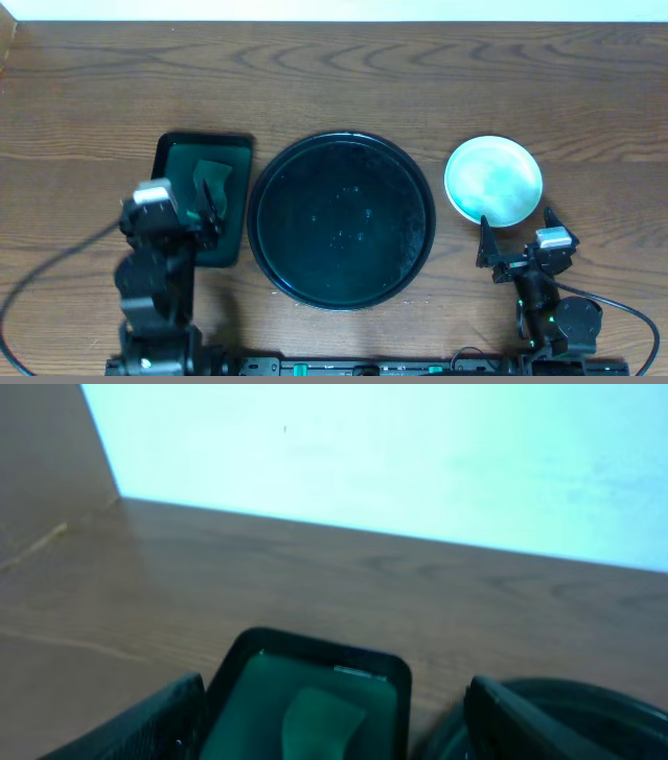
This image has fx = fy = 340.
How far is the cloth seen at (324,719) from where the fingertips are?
About 23.6 cm.
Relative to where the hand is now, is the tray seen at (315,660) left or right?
Left.
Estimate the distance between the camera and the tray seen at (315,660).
About 38.4 cm.
